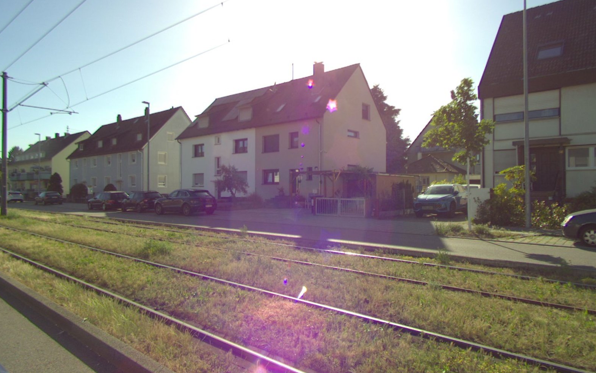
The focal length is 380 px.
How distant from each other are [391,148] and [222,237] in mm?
44928

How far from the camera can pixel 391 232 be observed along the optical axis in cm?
1349

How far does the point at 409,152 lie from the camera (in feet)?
175

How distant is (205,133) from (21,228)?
2268 centimetres

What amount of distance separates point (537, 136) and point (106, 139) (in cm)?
5216

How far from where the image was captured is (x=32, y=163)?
67719mm

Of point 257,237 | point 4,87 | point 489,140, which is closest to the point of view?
point 257,237

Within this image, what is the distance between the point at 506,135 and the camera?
20.0 m

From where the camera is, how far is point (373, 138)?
3328 cm

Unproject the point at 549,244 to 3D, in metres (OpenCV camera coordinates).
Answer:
(6.79, 1.52, 10.33)

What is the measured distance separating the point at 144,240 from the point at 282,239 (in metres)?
3.87

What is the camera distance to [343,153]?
2956 centimetres

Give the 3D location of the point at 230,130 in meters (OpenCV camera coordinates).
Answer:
(-6.02, -4.90, 33.69)

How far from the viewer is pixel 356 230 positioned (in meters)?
13.9

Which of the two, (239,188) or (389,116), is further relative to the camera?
(389,116)

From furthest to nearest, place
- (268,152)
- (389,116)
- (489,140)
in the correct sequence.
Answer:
(389,116) > (268,152) > (489,140)

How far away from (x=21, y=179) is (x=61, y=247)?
74.5 metres

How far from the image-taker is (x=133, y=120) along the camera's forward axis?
54618mm

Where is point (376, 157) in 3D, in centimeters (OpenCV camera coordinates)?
(695, -253, 3361)

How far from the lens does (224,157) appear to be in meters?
34.7

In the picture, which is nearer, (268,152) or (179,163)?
(268,152)

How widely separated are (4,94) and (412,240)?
20692 millimetres

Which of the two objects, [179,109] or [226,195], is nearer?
[226,195]
